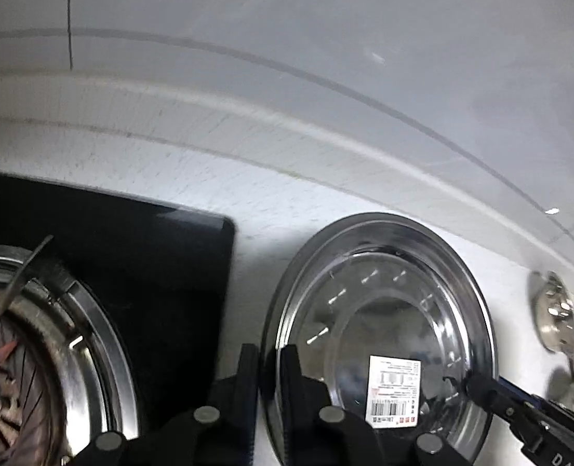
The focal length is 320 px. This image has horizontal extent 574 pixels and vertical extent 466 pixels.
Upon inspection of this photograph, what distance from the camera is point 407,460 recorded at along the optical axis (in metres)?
0.062

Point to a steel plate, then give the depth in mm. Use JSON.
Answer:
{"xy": [385, 335], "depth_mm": 162}

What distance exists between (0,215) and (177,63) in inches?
6.19

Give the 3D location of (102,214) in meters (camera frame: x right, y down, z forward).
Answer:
(-0.118, -0.015, 0.180)

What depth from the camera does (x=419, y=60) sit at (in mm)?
170

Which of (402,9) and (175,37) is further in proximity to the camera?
(175,37)

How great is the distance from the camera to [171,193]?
0.209 meters

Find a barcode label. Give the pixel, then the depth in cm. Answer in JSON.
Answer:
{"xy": [395, 389], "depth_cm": 15.0}

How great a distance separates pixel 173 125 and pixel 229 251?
101mm

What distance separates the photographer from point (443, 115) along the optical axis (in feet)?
0.670

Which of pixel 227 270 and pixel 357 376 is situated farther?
pixel 227 270

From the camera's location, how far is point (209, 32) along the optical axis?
6.43 inches

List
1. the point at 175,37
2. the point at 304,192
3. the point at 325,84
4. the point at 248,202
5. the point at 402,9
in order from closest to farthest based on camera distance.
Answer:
the point at 402,9 < the point at 175,37 < the point at 325,84 < the point at 248,202 < the point at 304,192

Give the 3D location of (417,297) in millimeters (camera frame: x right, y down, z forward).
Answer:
(80, 38, 180)

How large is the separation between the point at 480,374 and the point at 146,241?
0.759 ft

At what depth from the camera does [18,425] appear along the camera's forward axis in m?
0.086

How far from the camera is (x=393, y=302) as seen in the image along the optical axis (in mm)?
172

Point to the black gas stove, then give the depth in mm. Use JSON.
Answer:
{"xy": [78, 242], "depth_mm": 165}

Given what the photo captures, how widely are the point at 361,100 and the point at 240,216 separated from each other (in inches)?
4.64

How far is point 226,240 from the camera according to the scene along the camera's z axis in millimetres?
203
